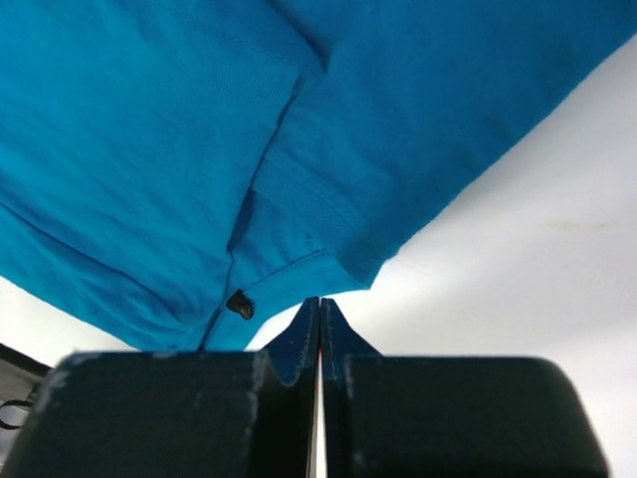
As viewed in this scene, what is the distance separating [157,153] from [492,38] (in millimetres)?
116

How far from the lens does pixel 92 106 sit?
0.134 metres

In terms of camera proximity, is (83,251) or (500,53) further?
(83,251)

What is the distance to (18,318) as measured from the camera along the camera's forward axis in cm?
30.1

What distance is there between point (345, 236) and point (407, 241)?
0.089 feet

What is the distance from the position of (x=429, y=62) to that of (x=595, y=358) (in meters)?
0.167

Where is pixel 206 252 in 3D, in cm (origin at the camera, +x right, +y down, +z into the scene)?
(-5.5, 0.5, 18.2)

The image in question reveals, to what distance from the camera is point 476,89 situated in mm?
113

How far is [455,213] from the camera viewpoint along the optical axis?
0.147 meters

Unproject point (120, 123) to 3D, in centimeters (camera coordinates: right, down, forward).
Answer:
(-7.2, -4.2, 13.7)

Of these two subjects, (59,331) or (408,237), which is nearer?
(408,237)

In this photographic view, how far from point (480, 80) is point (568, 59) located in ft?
0.077

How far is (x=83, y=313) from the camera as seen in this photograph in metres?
0.245

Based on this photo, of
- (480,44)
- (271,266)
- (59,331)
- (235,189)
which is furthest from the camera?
(59,331)

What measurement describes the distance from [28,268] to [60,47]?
0.530 feet

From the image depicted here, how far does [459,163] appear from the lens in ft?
0.412

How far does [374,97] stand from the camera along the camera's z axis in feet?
0.391

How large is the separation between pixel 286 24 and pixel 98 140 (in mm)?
89

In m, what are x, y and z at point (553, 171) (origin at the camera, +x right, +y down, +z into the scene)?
(0.076, -0.023, 0.128)

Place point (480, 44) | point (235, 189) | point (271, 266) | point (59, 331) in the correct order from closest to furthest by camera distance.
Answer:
point (480, 44)
point (235, 189)
point (271, 266)
point (59, 331)

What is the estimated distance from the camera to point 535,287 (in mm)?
164

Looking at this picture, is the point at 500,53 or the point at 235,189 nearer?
the point at 500,53

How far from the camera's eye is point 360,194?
0.140m
